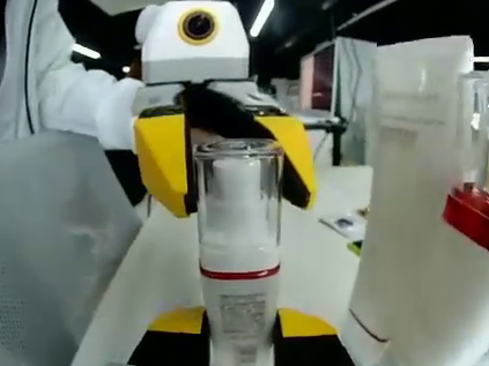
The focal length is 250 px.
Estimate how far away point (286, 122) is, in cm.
9.8
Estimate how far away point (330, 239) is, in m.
0.286
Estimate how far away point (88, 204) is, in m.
0.267
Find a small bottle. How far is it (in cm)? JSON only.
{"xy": [237, 171], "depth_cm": 7.3}
